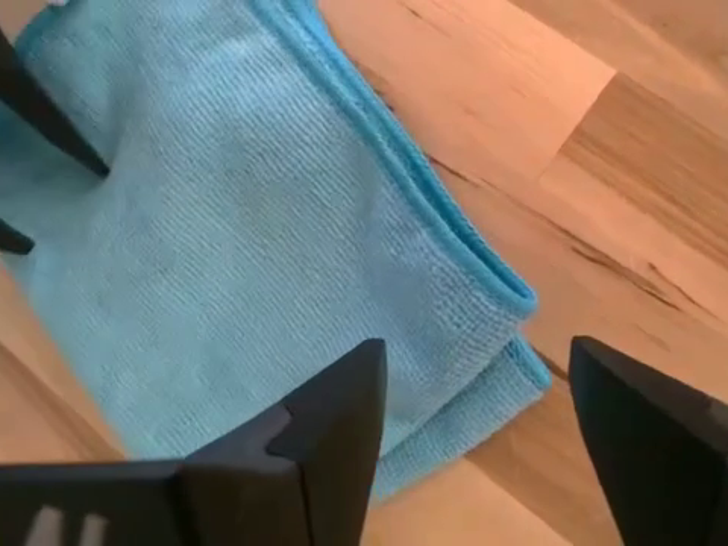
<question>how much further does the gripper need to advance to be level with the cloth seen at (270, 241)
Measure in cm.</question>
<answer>~6.6 centimetres.</answer>
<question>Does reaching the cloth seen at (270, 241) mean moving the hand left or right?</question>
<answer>Left.</answer>
